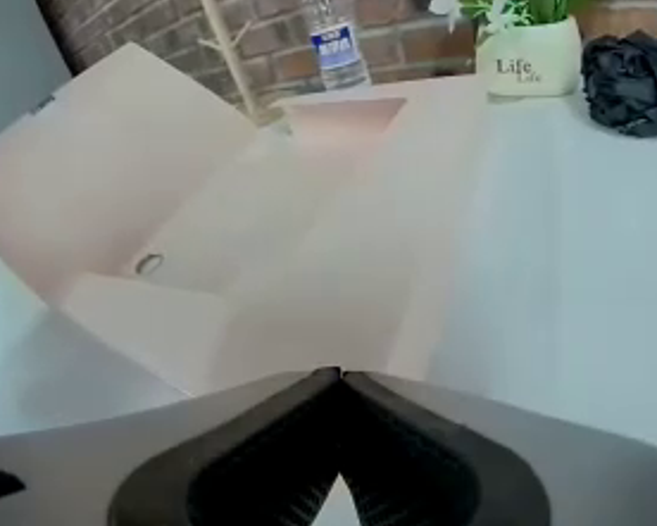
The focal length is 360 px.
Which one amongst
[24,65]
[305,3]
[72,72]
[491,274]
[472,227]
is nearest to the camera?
[491,274]

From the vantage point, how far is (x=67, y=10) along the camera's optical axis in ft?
2.33

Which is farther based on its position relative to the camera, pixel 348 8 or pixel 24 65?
pixel 24 65

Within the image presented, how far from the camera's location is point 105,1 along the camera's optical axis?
2.068ft

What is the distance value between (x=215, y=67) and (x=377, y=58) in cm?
36.1

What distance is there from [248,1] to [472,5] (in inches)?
15.96

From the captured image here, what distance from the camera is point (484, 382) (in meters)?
0.17

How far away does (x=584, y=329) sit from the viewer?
0.17 metres

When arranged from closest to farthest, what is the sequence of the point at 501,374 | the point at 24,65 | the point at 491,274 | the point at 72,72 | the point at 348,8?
the point at 501,374, the point at 491,274, the point at 348,8, the point at 24,65, the point at 72,72

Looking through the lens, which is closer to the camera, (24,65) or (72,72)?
(24,65)

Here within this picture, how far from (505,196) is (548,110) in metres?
0.14

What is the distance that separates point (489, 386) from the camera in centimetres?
16.9

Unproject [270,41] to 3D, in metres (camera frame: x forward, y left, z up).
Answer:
(0.546, 0.106, 0.385)

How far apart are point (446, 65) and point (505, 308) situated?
15.97 inches

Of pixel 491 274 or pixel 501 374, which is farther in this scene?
pixel 491 274

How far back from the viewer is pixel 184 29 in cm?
60.3

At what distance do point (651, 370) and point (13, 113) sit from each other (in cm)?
117.9

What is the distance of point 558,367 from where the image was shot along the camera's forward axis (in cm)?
16.0

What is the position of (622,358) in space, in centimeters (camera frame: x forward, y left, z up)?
(14.8, -14.3, -5.3)

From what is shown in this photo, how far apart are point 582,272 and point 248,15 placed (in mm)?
624

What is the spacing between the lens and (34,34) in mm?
666

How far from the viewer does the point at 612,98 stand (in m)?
0.22

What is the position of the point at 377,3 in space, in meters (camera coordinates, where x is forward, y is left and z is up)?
(0.420, -0.069, 0.365)
